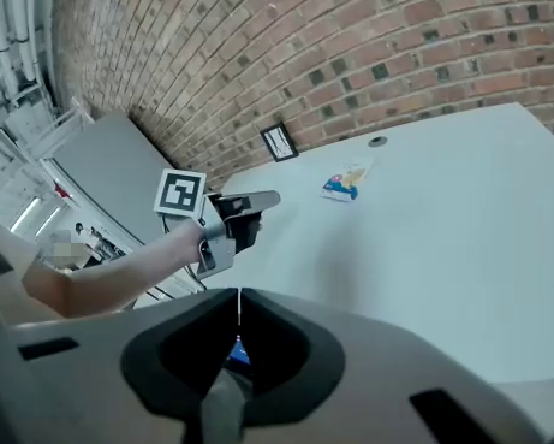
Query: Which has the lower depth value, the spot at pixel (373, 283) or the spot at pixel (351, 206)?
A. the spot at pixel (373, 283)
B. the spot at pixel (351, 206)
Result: A. the spot at pixel (373, 283)
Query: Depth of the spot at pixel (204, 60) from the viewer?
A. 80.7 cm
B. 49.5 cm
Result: B. 49.5 cm
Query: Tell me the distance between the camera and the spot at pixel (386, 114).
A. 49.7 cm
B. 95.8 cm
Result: A. 49.7 cm
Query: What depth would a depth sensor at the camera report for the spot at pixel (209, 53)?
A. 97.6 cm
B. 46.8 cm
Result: B. 46.8 cm
